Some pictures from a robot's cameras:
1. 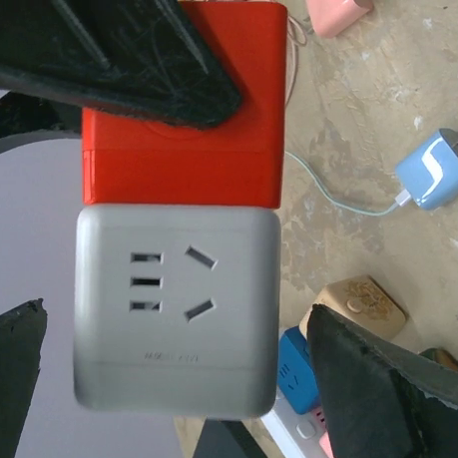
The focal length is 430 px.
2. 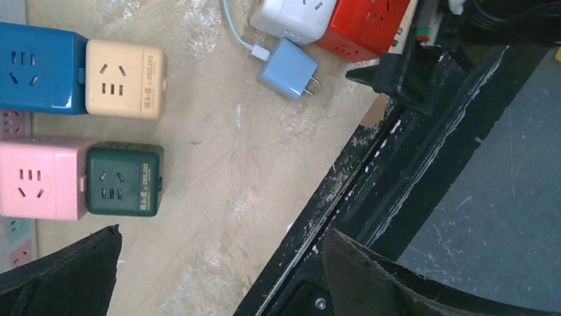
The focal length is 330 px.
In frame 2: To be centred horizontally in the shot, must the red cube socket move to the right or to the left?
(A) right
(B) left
(B)
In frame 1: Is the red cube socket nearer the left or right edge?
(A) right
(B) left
(B)
